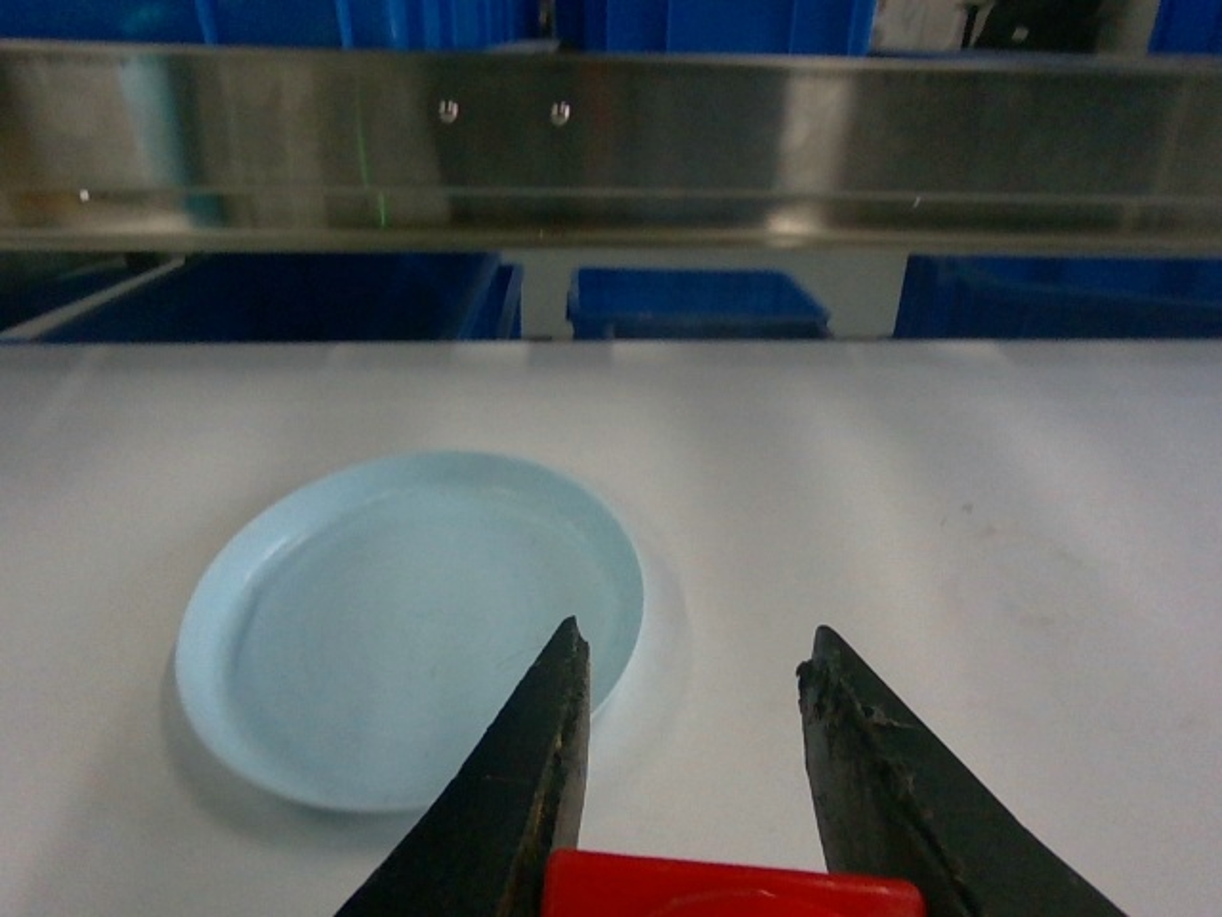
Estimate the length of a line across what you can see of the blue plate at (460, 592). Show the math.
Physical span ≈ 18.5 cm
Edges: (199, 739), (608, 509)
Span in pixels = sqrt((608 - 199)^2 + (739 - 509)^2) = 469 px
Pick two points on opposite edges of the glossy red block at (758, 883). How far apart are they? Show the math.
Physical span ≈ 3.2 cm
Edges: (547, 883), (909, 883)
Span in pixels = 909 - 547 = 362 px
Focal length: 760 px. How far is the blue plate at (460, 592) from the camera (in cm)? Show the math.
Depth = focal length * physical span / span in pixels = 760 * 18.5 / 469 = 30.0 cm
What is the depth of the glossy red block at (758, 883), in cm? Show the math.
Depth = focal length * physical span / span in pixels = 760 * 3.2 / 362 = 6.7 cm
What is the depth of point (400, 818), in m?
0.234
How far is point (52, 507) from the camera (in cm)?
38.3
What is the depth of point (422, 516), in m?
0.369
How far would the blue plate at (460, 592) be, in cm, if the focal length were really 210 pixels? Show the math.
Depth = focal length * physical span / span in pixels = 210 * 18.5 / 469 = 8.3 cm
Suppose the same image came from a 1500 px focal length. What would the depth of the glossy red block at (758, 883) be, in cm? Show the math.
Depth = focal length * physical span / span in pixels = 1500 * 3.2 / 362 = 13.3 cm
